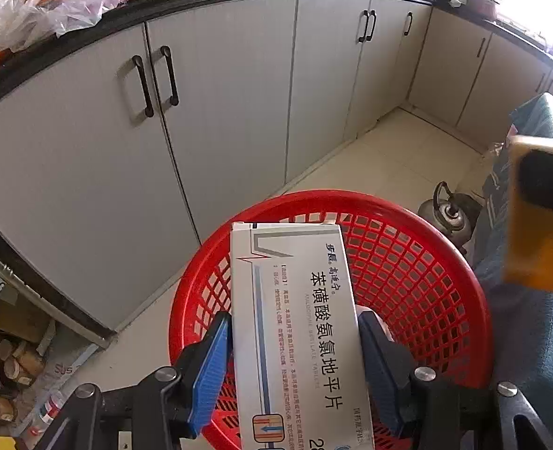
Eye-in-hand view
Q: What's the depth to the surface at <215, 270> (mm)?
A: 193 millimetres
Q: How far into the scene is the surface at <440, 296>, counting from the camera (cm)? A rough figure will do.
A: 19 centimetres
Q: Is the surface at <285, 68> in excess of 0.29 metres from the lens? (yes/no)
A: Yes
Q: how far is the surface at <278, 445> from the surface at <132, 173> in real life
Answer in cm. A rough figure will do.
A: 57 centimetres
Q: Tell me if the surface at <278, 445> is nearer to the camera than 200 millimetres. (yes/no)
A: Yes
